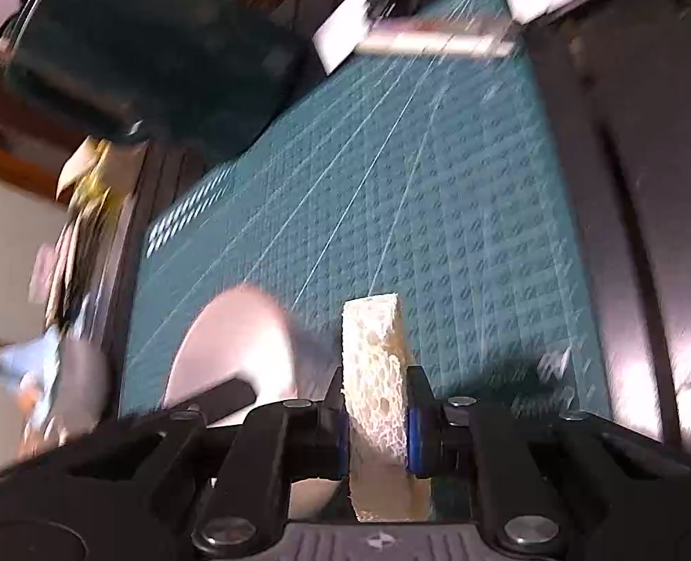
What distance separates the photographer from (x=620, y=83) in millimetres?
185

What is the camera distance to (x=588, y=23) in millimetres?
204

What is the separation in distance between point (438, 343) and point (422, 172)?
0.091 m

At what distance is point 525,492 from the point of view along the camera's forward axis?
0.063 metres

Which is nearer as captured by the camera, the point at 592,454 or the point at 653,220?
the point at 592,454

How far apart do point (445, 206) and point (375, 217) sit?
47 mm

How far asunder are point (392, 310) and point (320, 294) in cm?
17.3

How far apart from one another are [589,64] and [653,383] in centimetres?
14.2

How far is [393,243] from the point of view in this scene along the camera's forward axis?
25.6 centimetres

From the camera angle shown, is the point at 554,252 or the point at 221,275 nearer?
the point at 554,252

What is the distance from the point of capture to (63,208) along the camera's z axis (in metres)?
1.834

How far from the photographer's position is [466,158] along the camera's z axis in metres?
0.236

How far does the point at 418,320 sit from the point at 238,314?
0.267 feet

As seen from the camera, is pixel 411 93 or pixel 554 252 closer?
pixel 554 252

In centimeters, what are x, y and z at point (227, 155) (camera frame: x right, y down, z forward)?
(-10.1, -10.6, 42.4)

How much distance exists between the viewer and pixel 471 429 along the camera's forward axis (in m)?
0.085

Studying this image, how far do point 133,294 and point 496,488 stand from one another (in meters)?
0.522

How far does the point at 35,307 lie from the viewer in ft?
5.331

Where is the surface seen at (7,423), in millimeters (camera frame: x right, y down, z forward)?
(-1131, 481, 1405)

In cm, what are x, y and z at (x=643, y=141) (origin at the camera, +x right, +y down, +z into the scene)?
(11.5, -5.3, 17.1)

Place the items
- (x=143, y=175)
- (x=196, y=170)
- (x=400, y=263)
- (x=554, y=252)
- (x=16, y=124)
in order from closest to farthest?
(x=554, y=252) → (x=400, y=263) → (x=196, y=170) → (x=143, y=175) → (x=16, y=124)

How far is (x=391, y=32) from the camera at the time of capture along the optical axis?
0.990 ft

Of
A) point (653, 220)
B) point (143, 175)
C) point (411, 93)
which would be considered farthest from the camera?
point (143, 175)
